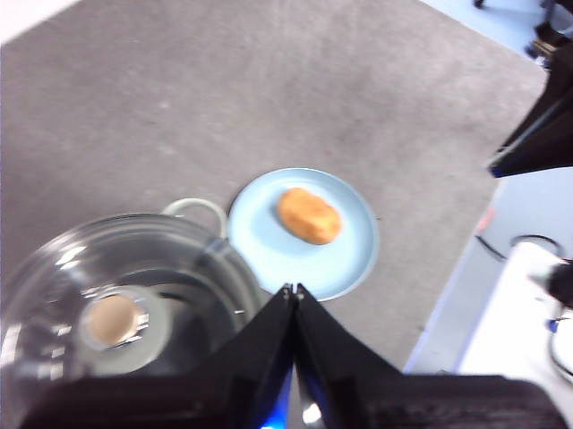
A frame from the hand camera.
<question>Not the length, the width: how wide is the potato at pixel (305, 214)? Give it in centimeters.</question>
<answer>approximately 6.0cm</answer>
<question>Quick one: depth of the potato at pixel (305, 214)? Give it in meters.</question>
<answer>approximately 0.526m</answer>
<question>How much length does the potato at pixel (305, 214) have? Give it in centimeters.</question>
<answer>approximately 9.1cm</answer>
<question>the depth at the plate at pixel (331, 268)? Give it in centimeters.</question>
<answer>approximately 55.3cm</answer>
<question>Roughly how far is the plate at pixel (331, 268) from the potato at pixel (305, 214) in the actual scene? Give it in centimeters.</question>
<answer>approximately 8.7cm</answer>
